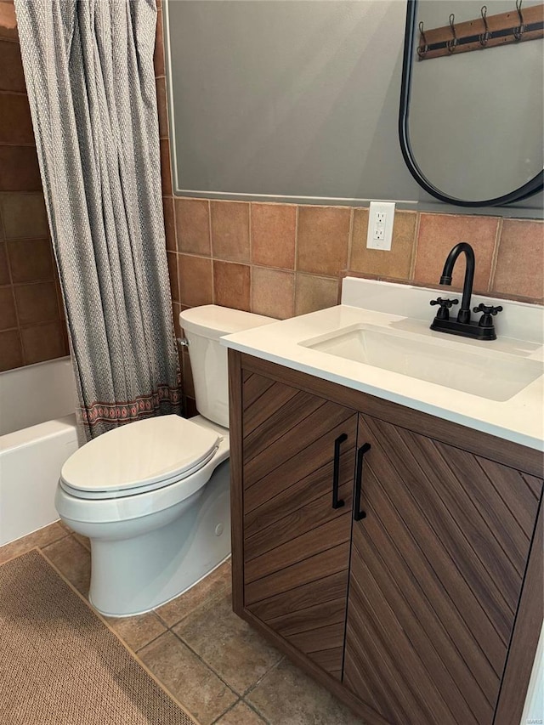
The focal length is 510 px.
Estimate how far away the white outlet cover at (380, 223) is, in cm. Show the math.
Edge pixels: (382, 201), (378, 250)
Physical size ~ 13.5 cm
Apparent size = sqrt((382 - 378)**2 + (250 - 201)**2) = 49 px
Depth = focal length * physical size / apparent size = 510 * 13.5 / 49 = 140.5 cm
